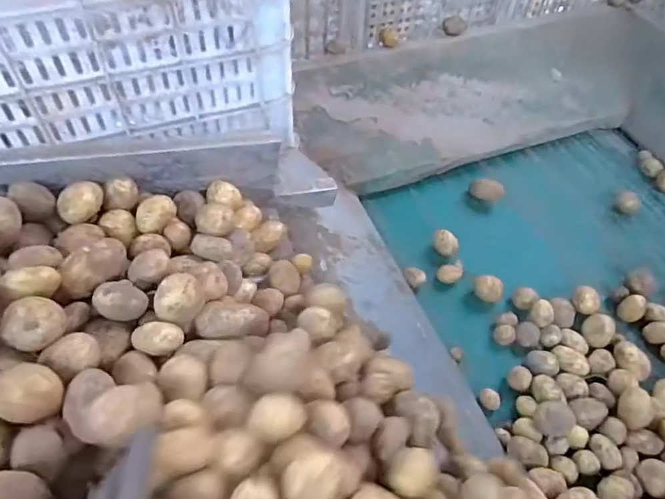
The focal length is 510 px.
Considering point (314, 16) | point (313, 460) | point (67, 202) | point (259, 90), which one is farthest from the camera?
point (314, 16)

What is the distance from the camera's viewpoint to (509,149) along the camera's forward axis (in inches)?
40.69

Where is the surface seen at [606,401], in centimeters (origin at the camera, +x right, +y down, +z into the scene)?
(39.2, 21.7, 71.4)

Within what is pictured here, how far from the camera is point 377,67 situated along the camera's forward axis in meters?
0.964

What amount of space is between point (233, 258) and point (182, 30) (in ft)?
0.835

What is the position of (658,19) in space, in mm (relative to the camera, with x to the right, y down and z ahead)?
(751, -529, 1128)

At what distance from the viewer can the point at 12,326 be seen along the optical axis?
44.2 centimetres

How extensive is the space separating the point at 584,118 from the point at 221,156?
0.774 meters

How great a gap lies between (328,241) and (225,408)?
0.366 meters

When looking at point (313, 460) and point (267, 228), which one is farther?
point (267, 228)

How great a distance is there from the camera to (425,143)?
1.022 meters

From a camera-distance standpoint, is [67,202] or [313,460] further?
[67,202]

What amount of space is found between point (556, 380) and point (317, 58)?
74.0 centimetres

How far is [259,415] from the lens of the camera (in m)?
0.420

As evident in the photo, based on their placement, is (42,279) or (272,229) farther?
(272,229)

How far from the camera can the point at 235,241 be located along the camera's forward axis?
605mm

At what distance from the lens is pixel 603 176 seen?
996 millimetres

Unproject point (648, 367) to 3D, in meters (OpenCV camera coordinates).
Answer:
(0.469, 0.175, 0.739)

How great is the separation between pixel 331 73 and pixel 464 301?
1.602 feet

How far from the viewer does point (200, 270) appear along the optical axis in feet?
1.744

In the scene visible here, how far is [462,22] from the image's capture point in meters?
1.044

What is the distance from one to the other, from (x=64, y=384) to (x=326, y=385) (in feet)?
0.750

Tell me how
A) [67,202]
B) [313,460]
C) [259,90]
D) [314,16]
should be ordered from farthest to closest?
[314,16] → [259,90] → [67,202] → [313,460]
